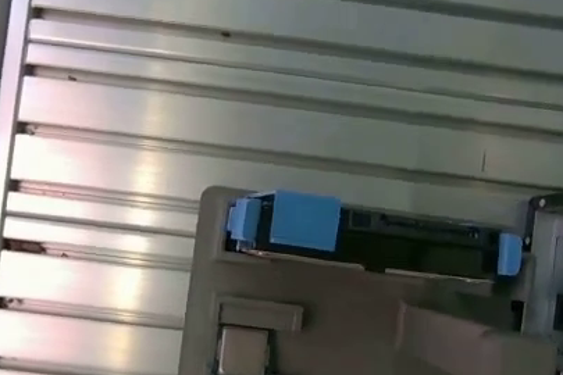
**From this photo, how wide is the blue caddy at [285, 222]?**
2.5 cm

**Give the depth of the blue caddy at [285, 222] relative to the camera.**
21.6 cm

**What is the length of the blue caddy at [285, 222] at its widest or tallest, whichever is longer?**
11.6 cm

